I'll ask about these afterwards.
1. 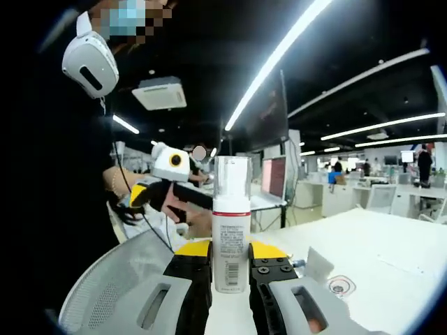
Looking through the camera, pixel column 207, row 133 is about 5.4m away.
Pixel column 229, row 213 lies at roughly 0.1m from the camera.
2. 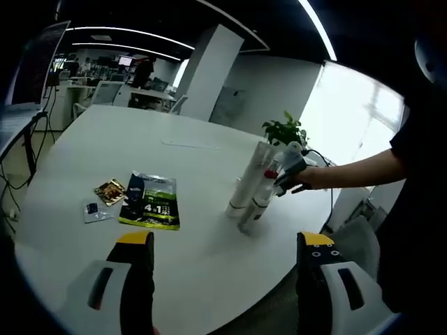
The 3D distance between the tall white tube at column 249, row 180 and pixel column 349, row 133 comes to 2.5m.
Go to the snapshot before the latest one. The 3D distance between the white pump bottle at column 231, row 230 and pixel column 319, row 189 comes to 4.0m.
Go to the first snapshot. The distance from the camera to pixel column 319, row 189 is 3.4m.
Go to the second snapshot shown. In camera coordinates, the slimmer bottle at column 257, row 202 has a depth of 0.3m.
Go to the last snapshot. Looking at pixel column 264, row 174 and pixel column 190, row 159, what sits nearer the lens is pixel column 264, row 174.
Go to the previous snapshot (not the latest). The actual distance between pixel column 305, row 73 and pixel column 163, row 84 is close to 2.6m.
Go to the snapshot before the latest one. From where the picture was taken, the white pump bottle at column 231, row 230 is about 0.1m away.
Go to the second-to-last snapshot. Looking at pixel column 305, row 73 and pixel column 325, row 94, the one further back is pixel column 325, row 94.
